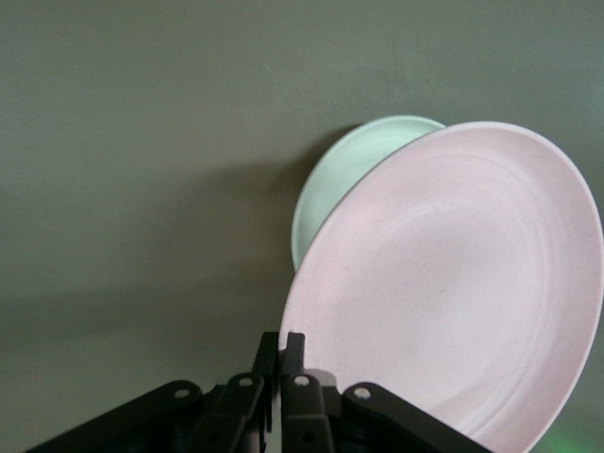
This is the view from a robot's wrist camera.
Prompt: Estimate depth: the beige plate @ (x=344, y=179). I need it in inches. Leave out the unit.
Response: 11.5

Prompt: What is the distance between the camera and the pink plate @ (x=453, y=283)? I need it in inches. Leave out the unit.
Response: 7.4

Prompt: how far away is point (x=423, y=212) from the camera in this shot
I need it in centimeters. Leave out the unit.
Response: 17.1

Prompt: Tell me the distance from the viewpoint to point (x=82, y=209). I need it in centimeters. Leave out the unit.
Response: 25.7

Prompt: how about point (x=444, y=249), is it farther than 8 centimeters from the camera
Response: Yes.

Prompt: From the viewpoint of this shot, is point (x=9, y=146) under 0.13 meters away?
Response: No.

